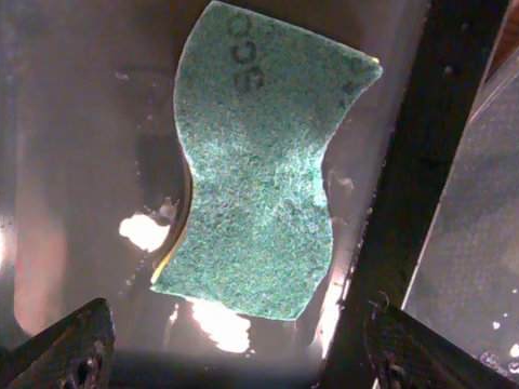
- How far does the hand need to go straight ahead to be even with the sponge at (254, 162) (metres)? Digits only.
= 0.060
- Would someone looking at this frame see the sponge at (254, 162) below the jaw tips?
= no
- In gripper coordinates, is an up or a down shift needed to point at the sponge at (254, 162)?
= up
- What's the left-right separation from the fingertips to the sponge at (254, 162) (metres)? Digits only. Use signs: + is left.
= -0.006
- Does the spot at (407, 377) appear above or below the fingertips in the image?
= below
